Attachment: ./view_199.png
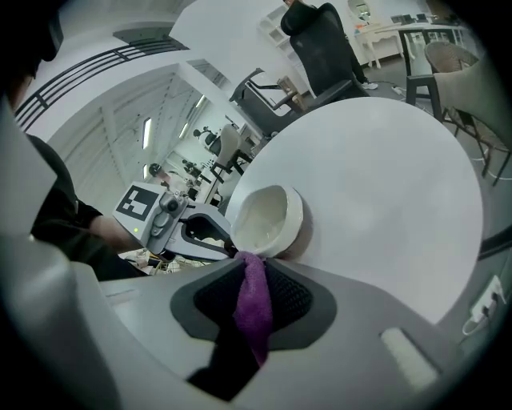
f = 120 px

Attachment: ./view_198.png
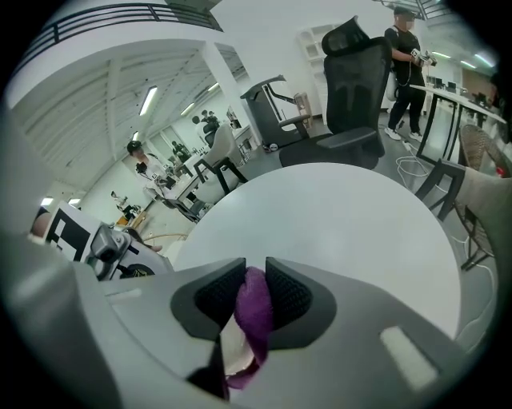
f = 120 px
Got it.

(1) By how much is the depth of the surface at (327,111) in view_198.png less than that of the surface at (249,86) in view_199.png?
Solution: 0.8 metres
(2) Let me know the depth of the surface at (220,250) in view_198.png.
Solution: 0.2 metres
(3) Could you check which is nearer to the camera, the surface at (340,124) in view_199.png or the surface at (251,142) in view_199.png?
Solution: the surface at (340,124) in view_199.png
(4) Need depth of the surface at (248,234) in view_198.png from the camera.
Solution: 0.2 metres
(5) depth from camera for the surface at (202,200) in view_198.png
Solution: 0.9 metres
